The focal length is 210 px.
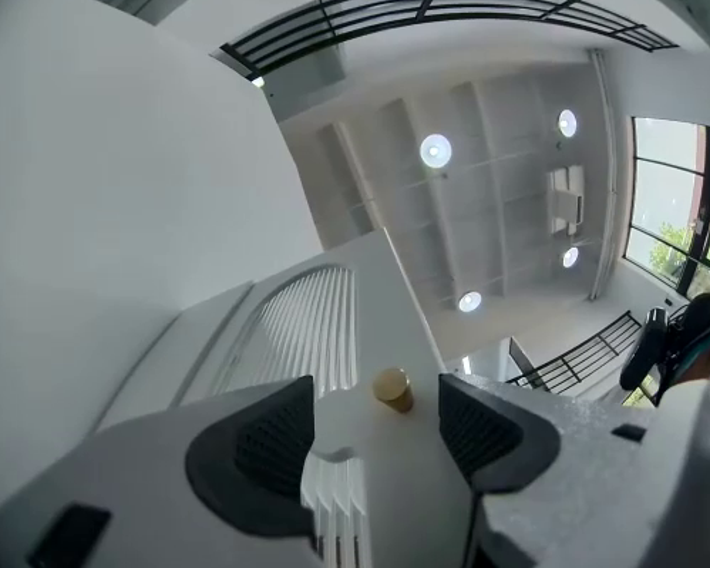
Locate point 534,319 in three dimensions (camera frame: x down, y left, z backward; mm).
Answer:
(1007, -4719, -4569)

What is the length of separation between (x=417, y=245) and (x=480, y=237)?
1.459 m

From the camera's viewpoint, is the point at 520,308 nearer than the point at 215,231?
No

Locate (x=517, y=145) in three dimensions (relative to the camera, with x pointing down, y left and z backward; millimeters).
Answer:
(-2771, -3213, -3113)

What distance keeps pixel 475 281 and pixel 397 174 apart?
3184 mm

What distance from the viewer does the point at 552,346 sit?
3856 millimetres

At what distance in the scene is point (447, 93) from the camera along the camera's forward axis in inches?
112.65

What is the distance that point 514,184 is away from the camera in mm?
3550

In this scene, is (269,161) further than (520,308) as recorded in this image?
No

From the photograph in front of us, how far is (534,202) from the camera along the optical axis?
3666mm

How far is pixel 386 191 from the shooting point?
403.6 cm

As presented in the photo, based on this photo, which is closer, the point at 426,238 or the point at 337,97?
the point at 337,97

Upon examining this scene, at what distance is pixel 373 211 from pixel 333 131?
5.755 feet

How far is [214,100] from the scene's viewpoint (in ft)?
2.550

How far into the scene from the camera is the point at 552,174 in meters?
3.161

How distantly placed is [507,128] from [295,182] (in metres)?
4.266

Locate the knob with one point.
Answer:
(393, 390)

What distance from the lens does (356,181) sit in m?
3.990
